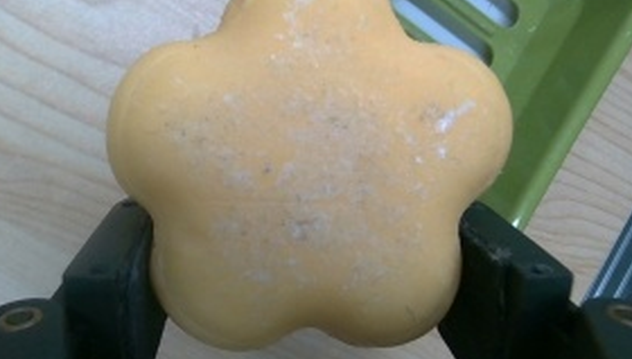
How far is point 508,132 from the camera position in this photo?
0.080 metres

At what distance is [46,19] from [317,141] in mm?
123

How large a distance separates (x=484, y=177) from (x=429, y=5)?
0.113m

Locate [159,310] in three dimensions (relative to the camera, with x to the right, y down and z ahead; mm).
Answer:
(-28, 23, 84)

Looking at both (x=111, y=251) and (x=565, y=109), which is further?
(x=565, y=109)

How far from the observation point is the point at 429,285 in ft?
0.254

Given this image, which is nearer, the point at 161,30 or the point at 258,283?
the point at 258,283

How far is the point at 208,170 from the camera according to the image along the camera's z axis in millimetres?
70

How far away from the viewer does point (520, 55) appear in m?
0.181

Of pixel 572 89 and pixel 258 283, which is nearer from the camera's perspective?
pixel 258 283

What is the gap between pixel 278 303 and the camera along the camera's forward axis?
0.074m

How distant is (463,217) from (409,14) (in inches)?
4.09

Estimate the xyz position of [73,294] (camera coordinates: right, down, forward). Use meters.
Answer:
(-0.034, 0.016, 0.065)

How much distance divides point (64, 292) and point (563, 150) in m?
0.140

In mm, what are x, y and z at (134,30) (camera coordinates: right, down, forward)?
(-59, -48, 156)

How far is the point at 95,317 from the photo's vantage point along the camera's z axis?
0.215 ft

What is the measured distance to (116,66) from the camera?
15.4 centimetres

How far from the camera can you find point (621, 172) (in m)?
0.204

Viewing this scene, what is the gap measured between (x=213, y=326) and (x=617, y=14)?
0.519ft

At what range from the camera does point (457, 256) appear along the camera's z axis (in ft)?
0.266

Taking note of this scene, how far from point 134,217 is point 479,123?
58 mm
